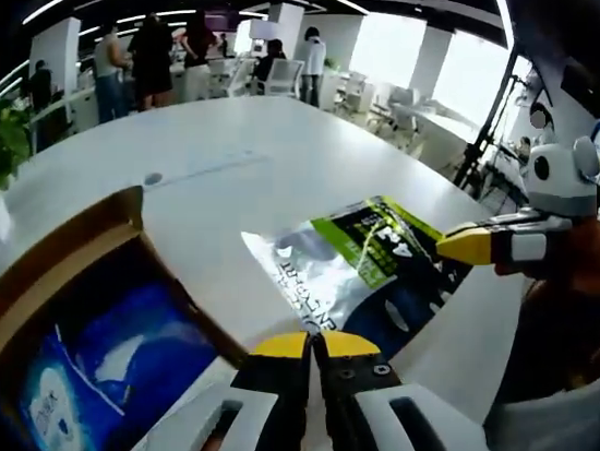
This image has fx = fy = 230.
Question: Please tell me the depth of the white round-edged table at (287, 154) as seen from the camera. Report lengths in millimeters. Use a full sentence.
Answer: The range from the camera to the white round-edged table at (287, 154) is 495 mm.

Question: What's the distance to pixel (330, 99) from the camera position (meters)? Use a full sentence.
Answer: Along the camera's viewing axis, pixel (330, 99) is 3.821 m out.

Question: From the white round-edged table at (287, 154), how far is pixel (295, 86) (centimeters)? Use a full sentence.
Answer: The Euclidean distance from the white round-edged table at (287, 154) to pixel (295, 86) measures 278.1 cm.

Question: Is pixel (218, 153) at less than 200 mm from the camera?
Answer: no

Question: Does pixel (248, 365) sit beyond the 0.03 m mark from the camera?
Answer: yes

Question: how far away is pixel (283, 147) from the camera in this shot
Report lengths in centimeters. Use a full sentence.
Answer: Pixel (283, 147) appears at a camera distance of 51.7 cm.

